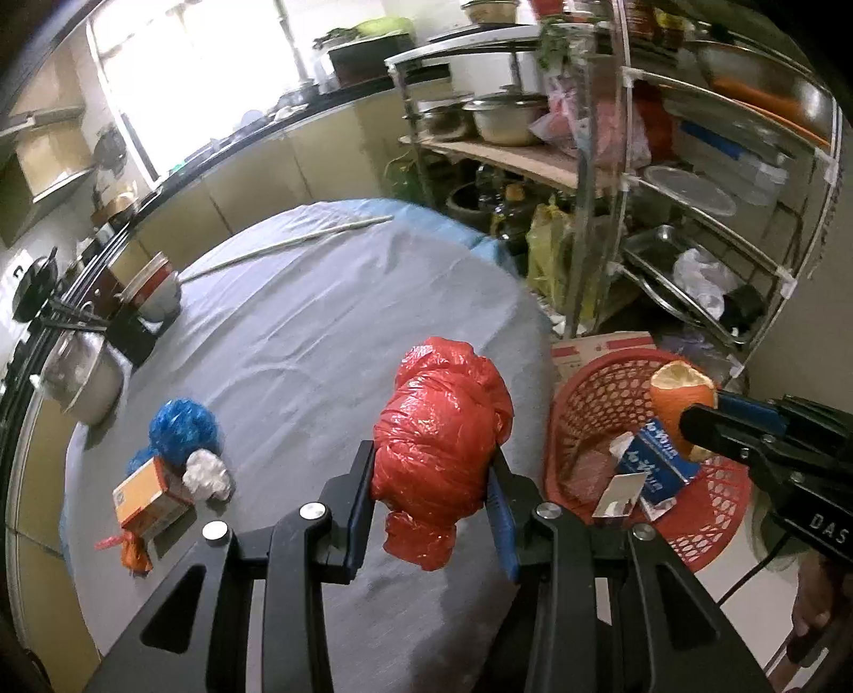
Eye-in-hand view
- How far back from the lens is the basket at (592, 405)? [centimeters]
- About 34 centimeters.
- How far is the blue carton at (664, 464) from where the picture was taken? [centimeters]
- About 28 centimeters.
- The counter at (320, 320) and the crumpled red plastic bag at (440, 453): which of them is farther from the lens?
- The counter.
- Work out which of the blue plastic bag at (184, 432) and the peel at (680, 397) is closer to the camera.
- The peel.
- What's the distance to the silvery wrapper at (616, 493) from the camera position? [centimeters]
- About 28 centimeters.
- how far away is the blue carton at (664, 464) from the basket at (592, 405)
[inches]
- About 4 inches.
